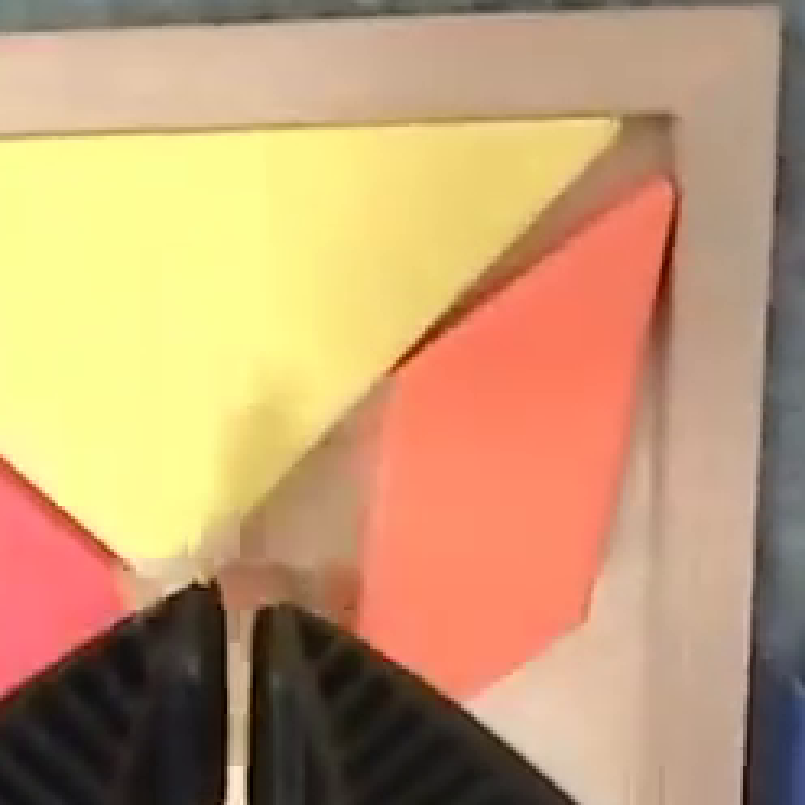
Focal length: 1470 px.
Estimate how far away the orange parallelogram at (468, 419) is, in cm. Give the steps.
Actual size ≈ 2.7 cm
Edge pixels: (376, 400), (627, 452)
Apparent size = √((627 − 376)² + (452 − 400)²) = 256 px
Depth = focal length × actual size / apparent size = 1470 × 2.7 / 256 = 15.5 cm
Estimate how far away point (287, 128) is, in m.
0.15
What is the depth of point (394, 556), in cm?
15.9
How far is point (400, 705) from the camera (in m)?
0.11
